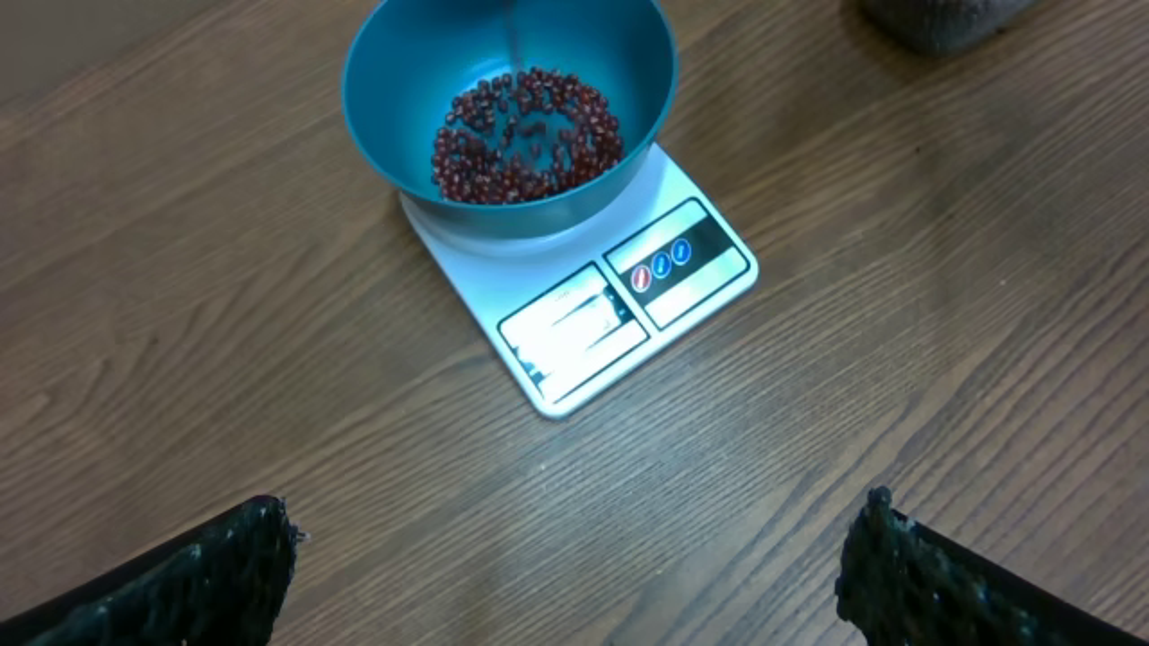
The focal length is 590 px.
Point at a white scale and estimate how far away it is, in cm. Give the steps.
Location: (584, 296)
Edge pixels: (472, 315), (684, 174)
Size in pixels = √((684 − 472)² + (315 − 174)²) = 255 px
Real size ≈ 15.1 cm
Depth = focal length × real size ÷ size in pixels = 590 × 15.1 ÷ 255 = 34.9 cm
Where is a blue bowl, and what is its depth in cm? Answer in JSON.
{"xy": [433, 43], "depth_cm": 33.7}
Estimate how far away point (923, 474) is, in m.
0.303
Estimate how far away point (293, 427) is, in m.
0.333
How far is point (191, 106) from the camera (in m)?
0.427
